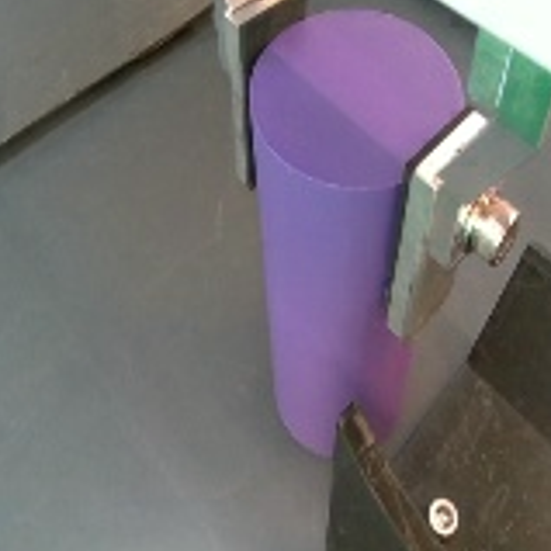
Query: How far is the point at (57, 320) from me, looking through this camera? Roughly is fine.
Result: about 23 centimetres
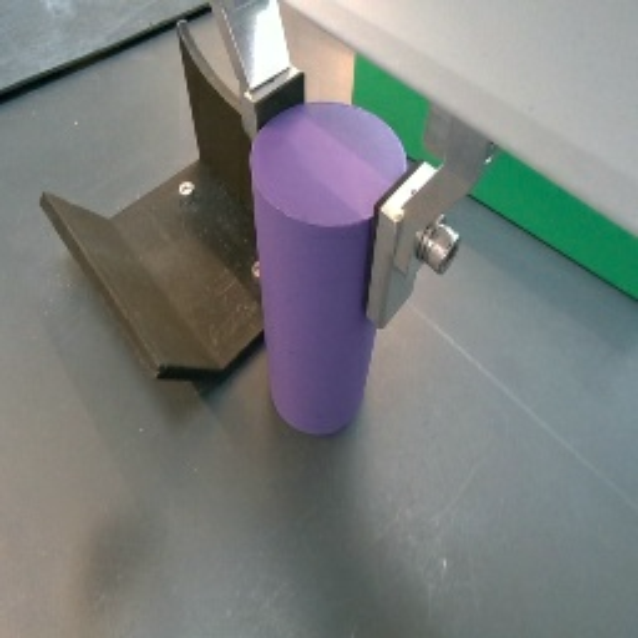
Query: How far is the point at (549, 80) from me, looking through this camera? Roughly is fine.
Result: about 6 centimetres
